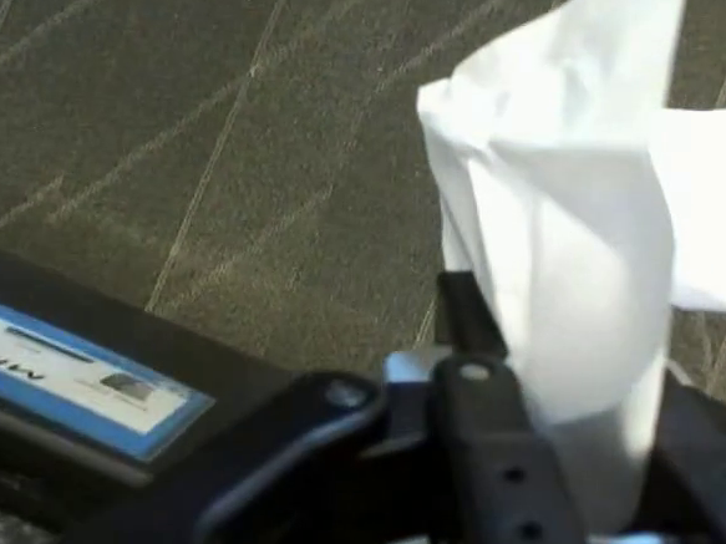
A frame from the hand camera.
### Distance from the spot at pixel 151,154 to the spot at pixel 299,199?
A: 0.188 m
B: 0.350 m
A

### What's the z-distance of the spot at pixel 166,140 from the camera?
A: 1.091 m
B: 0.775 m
A

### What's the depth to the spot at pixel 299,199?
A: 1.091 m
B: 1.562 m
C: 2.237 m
A

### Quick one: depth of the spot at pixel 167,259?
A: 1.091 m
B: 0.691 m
A

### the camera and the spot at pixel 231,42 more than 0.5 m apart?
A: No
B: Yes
B

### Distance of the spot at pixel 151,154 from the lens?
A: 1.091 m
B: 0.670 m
A

